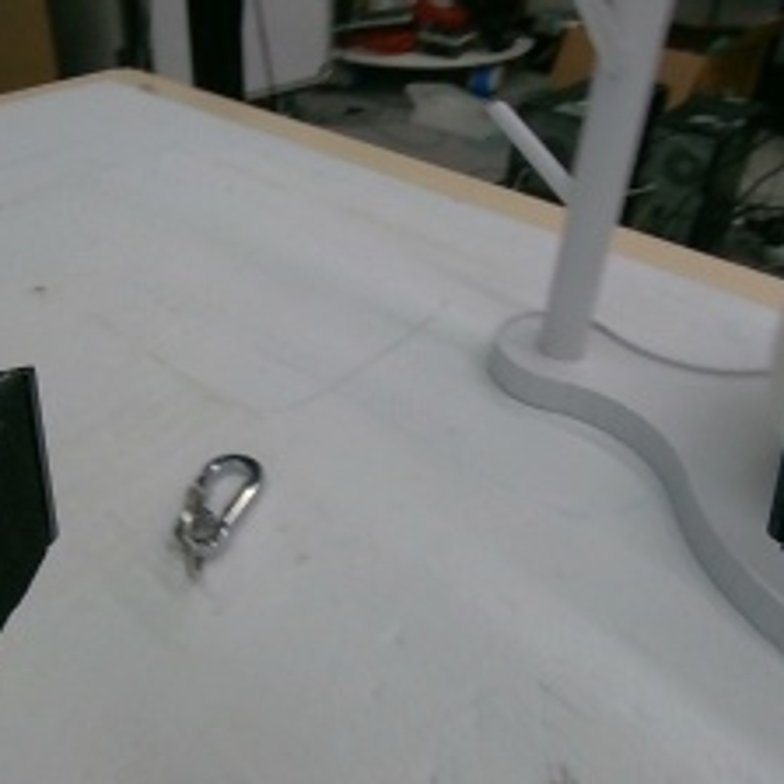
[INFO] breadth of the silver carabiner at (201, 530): 2.0 centimetres
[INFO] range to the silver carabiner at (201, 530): 25.7 centimetres
